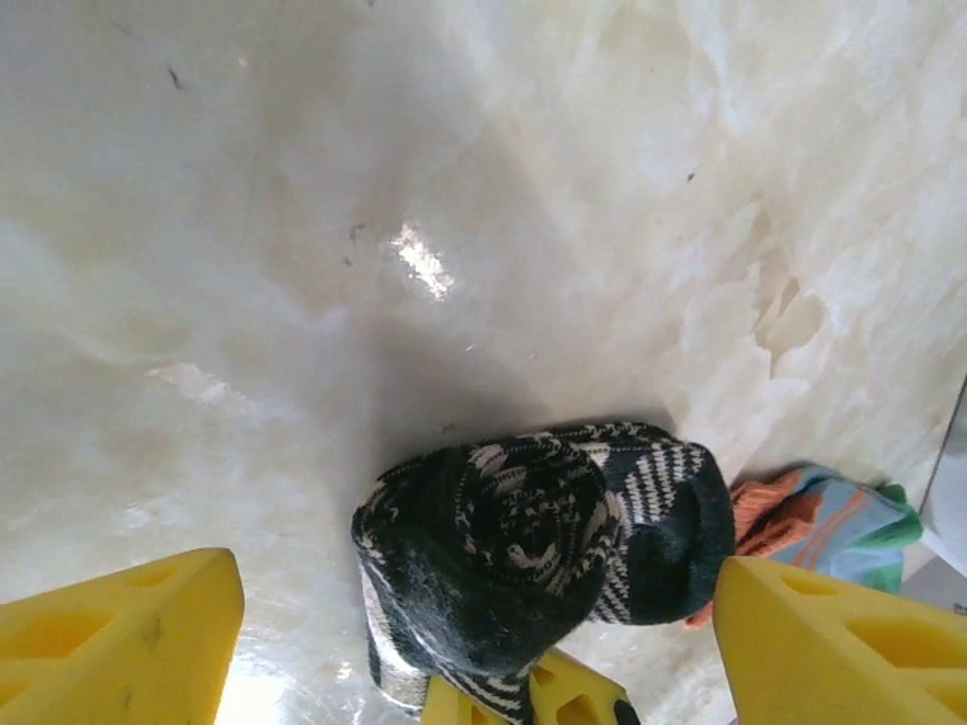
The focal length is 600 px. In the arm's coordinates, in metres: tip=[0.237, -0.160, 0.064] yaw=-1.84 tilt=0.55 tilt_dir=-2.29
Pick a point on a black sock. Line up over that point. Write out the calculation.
Black sock: pixel (529, 529)
Where the gripper would land: (362, 391)
Error right in the image ~ 0.021 m
Error up in the image ~ -0.020 m
Image right, in the arm's axes = (cos(yaw), sin(yaw)) = (cos(-1.84), sin(-1.84)) = (-0.266, -0.964)
Image up, in the arm's axes = (-sin(yaw), cos(yaw)) = (0.964, -0.266)
Move = error right * image right + error up * image up = 0.021 * (-0.266, -0.964) + (-0.020) * (0.964, -0.266) = (-0.025, -0.015) m
Target = tip + move = (0.237, -0.160) + (-0.025, -0.015) = (0.212, -0.175) m
Distance to move = sqrt((-0.025)**2 + (-0.015)**2) = 0.029 m
Lined up already (within 0.02 m)? 0.029 >= 0.02, so no
